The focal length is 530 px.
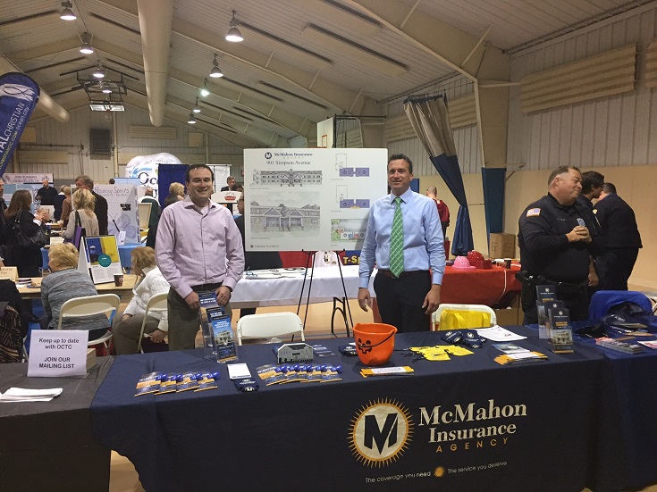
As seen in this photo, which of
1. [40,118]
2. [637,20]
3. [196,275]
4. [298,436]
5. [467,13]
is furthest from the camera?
[40,118]

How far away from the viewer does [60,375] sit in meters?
1.87

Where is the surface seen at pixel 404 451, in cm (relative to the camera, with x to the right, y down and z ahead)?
(27, 73, 189)

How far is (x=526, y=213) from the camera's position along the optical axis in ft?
9.16

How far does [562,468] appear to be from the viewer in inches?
81.0

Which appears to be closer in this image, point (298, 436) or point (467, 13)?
point (298, 436)

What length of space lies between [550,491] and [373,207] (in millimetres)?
1519

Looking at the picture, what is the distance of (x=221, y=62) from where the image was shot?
12.1 m

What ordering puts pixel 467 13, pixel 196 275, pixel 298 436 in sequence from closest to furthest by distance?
pixel 298 436 < pixel 196 275 < pixel 467 13

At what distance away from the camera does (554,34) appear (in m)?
7.19

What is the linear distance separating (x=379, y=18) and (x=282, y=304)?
4635 millimetres

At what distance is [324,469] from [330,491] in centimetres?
8

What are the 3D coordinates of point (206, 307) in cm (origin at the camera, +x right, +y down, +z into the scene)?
(-48, 24, 207)

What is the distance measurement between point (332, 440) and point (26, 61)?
44.4 ft

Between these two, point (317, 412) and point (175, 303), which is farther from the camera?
point (175, 303)

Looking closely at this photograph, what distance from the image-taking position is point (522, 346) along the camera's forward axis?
7.27 ft

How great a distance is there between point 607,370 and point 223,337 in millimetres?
1501

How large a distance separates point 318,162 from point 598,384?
7.23 feet

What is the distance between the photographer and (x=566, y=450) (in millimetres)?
2059

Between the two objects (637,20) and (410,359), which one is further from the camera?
(637,20)

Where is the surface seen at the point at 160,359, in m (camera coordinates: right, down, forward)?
(-0.66, 0.45, 2.08)

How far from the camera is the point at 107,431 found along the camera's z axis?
1.63m

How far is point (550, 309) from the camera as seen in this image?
7.25 feet
